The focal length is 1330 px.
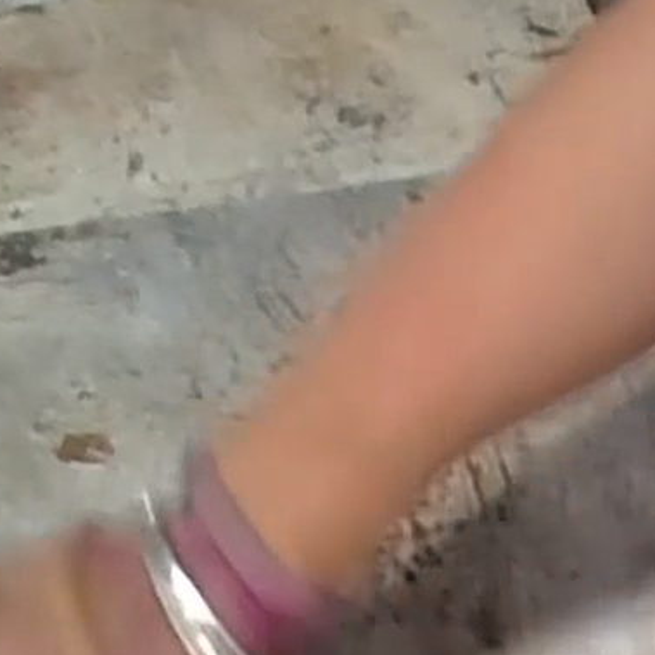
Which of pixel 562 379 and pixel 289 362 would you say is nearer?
pixel 562 379

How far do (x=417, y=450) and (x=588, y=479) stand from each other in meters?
0.197

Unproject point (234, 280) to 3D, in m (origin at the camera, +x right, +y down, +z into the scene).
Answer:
(-0.043, -0.021, 0.608)

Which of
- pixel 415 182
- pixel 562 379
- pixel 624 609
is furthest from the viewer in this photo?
pixel 415 182

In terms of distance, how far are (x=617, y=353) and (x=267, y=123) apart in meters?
0.419

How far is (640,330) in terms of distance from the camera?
13.30 inches

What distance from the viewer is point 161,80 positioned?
0.787m

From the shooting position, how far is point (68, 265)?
63.1 cm

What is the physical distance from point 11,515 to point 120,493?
4.4cm

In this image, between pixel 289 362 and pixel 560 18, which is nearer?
pixel 289 362

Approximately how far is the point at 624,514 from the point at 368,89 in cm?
32.5

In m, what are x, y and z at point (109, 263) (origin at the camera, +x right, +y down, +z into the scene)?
(-0.102, -0.030, 0.625)

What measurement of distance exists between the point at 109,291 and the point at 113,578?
0.280 metres

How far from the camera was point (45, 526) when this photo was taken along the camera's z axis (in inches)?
20.61

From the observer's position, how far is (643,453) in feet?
1.682

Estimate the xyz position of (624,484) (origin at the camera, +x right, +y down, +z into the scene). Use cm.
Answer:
(11.1, 5.8, 50.5)

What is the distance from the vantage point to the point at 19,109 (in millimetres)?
766

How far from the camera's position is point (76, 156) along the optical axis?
71.5 cm

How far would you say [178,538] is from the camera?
0.348m

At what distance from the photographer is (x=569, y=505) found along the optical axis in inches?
19.75

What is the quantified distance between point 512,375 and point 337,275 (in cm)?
27.3

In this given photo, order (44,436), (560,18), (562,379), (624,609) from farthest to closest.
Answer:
(560,18) → (44,436) → (624,609) → (562,379)

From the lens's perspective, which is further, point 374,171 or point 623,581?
point 374,171
